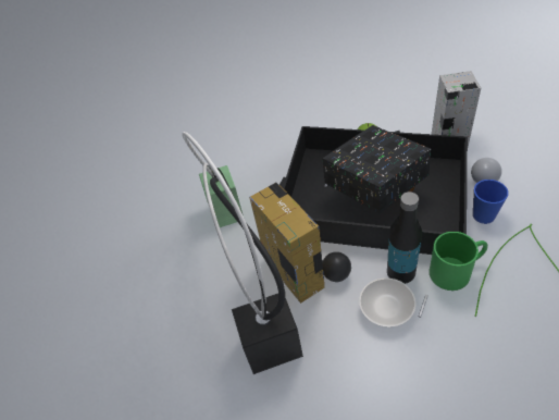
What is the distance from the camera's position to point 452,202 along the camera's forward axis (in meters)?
1.147

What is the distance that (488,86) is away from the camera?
4.613 ft

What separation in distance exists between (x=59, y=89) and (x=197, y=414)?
3.981 ft

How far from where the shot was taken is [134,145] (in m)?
1.425

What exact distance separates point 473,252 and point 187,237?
0.630 meters

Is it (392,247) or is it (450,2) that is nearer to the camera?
(392,247)

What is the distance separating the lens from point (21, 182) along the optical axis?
4.529 ft

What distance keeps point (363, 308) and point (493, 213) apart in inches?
14.03

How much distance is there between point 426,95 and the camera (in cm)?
141.4

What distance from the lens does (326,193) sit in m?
1.214

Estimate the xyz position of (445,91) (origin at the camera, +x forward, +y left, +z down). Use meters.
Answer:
(1.129, -0.373, -0.265)

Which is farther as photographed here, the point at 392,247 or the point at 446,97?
the point at 446,97

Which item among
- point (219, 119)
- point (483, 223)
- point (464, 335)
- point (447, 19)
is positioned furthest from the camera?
point (447, 19)

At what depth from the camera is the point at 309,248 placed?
91.7 centimetres

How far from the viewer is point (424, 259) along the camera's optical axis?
1.060 metres

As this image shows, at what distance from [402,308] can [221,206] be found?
1.484 feet

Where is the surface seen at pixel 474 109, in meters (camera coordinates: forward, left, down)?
(1.150, -0.448, -0.231)

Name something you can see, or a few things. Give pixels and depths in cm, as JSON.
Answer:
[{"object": "bottle", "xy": [405, 241], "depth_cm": 92.2}, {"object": "cup", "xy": [491, 194], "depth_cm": 109.8}, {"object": "ball", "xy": [336, 267], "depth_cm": 100.7}]
